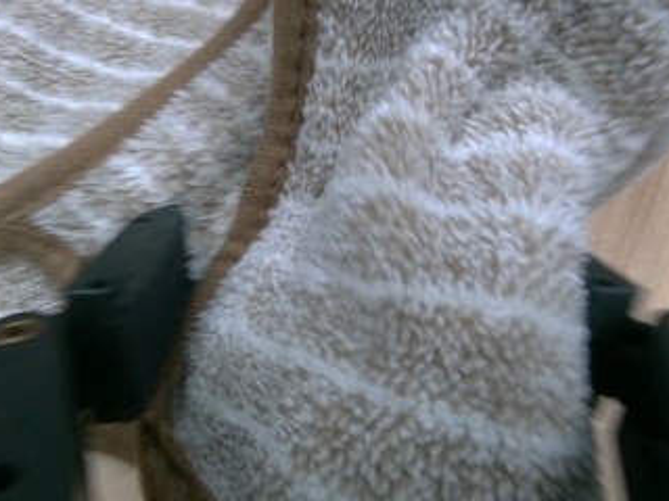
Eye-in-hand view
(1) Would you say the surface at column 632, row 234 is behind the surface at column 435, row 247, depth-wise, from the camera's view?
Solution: Yes.
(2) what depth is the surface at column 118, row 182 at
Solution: 10.3 cm.
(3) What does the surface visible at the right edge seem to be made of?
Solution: Wood, or something wood-look
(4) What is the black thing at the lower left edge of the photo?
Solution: Part of the gripper
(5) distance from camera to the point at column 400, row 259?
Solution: 7.1 cm.
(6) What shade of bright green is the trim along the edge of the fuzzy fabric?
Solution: It isn't green; it's brown
